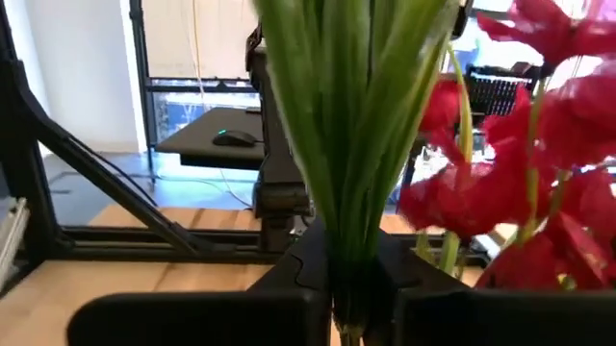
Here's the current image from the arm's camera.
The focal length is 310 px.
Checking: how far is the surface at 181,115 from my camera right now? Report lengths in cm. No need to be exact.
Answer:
About 280 cm from the camera.
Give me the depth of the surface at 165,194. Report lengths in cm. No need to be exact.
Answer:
Close to 246 cm.
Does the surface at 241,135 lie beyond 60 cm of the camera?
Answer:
yes
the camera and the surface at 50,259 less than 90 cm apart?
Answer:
yes
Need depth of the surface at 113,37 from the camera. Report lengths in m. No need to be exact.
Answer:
Its depth is about 2.60 m.
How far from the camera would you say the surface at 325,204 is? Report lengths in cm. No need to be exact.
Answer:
Looks like 8 cm.
